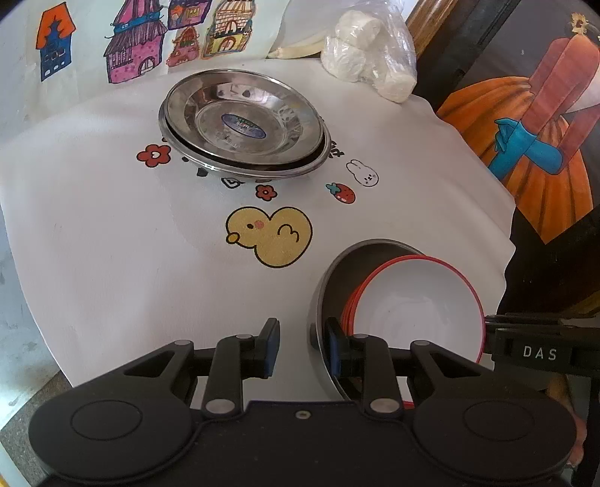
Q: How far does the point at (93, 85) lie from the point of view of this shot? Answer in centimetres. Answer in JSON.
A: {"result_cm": 20.2}
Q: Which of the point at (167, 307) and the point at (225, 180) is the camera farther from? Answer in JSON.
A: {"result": "point at (225, 180)"}
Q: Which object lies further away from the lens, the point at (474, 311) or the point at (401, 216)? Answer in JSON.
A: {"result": "point at (401, 216)"}
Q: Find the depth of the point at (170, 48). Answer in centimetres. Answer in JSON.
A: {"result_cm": 24.7}
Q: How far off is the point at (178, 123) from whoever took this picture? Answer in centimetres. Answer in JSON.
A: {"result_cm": 20.4}
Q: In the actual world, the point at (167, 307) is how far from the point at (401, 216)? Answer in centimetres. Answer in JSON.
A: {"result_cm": 24.7}
